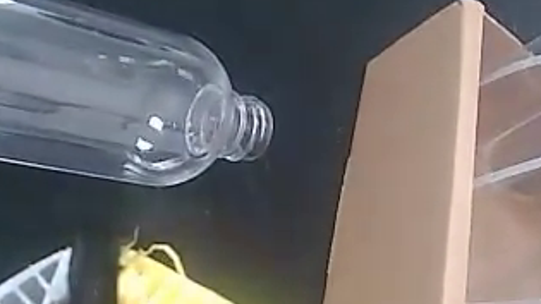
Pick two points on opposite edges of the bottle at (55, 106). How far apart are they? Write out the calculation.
Real size ≈ 4.3 cm
Edge pixels: (45, 166), (74, 6)
Apparent size = √((74 - 45)² + (166 - 6)²) = 163 px
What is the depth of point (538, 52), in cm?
27.2
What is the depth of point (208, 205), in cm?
24.1
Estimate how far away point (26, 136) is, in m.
0.191
